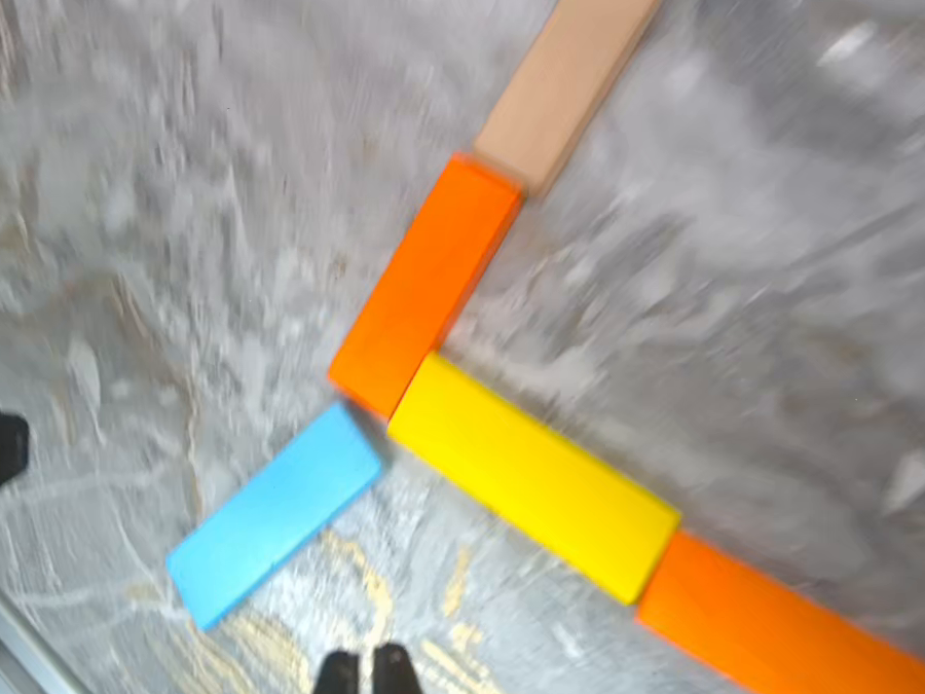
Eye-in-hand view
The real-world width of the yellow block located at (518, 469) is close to 3.0 cm.
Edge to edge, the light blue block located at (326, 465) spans 2.8 cm.
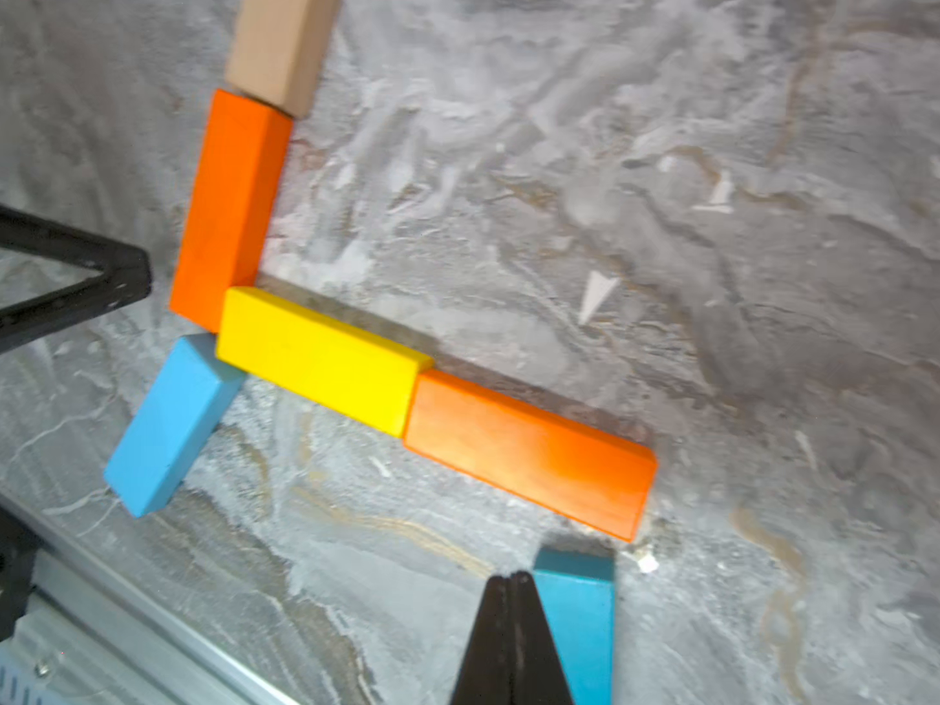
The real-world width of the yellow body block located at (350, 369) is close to 3.2 cm.
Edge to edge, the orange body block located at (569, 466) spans 3.0 cm.
